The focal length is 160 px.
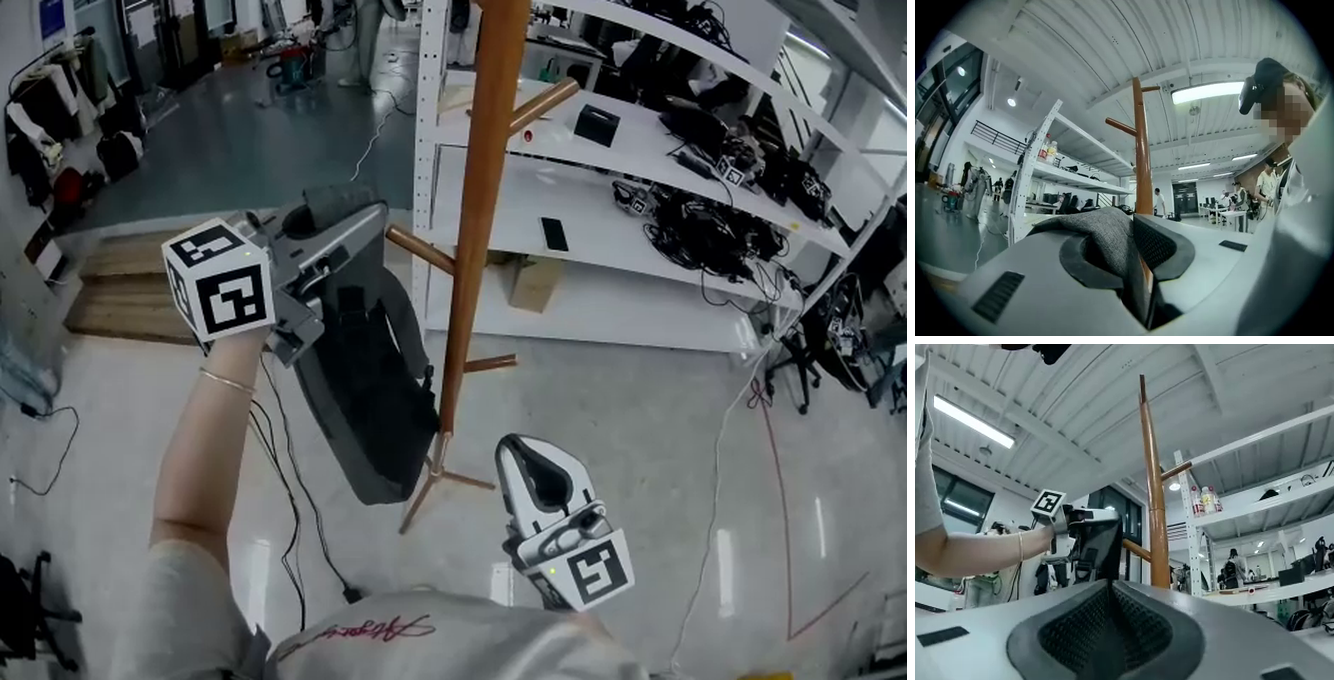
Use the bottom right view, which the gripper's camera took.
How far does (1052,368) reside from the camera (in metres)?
1.172

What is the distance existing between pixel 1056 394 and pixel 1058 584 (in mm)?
3403

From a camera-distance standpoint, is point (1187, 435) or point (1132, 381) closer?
point (1132, 381)

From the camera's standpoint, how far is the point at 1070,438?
2.082 meters

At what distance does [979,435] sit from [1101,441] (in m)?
2.108

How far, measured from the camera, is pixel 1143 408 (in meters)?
0.452

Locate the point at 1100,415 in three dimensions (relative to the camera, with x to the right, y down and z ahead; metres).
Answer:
(-0.284, -1.198, 1.753)

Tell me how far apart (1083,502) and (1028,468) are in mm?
2244

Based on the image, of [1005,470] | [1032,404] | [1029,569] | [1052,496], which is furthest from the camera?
[1029,569]

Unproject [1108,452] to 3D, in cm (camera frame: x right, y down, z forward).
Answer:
(-23.7, -92.8, 236.0)

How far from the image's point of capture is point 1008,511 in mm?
2920

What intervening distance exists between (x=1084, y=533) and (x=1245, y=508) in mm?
796

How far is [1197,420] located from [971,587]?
4.243 metres

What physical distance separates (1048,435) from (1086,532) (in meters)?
2.043

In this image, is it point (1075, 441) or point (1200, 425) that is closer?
point (1200, 425)

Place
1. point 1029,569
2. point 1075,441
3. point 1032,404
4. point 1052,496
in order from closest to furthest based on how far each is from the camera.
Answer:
point 1052,496, point 1032,404, point 1075,441, point 1029,569

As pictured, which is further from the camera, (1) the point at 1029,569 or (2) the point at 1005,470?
(1) the point at 1029,569

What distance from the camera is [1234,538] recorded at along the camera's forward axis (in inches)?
46.12

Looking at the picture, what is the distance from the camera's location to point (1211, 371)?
105.3 cm

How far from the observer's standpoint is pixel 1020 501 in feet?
10.447

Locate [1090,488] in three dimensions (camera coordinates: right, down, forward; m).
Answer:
(-0.616, -0.433, 2.842)

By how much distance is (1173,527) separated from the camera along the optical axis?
7.428m

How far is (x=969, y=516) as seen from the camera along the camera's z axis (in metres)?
2.428
